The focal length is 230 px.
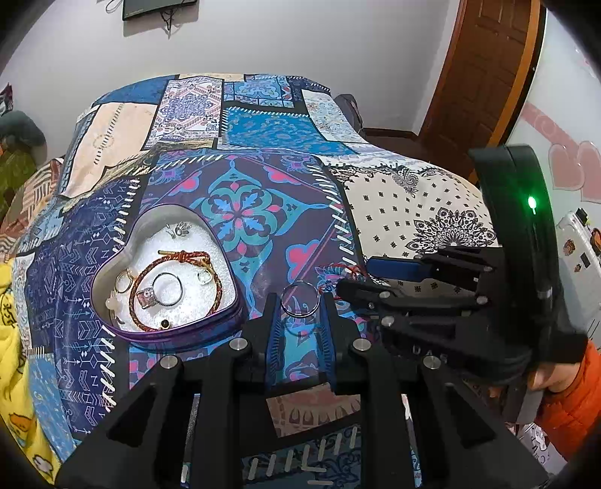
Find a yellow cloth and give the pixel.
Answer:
(15, 339)

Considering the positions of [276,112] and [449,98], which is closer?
[276,112]

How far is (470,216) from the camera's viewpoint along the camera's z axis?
21.4 centimetres

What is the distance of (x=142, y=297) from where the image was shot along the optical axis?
116 mm

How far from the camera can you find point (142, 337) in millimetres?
99

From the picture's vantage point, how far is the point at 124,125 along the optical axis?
35.7 cm

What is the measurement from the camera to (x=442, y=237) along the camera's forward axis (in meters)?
0.222

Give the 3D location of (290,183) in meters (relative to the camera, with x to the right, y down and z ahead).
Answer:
(-0.010, -0.057, 0.221)

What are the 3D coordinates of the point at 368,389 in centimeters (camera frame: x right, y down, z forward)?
(2.0, 4.4, 5.7)

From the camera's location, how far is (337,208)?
0.215 metres

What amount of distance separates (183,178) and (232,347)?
0.619ft

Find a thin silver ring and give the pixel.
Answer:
[301, 300]

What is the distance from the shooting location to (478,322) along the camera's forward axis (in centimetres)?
8.1

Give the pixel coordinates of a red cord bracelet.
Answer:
(169, 278)

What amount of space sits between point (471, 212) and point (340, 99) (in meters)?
1.442

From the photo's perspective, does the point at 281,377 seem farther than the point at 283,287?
No

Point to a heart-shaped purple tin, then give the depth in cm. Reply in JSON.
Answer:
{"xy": [177, 331], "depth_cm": 10.8}

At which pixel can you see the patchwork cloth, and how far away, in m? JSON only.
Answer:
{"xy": [413, 211], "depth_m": 0.254}

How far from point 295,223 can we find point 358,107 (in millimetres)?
1723

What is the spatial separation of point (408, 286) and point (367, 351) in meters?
0.143

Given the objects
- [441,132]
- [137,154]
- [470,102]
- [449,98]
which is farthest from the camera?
[441,132]

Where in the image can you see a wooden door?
(485, 72)

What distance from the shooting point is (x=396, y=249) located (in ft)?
0.726
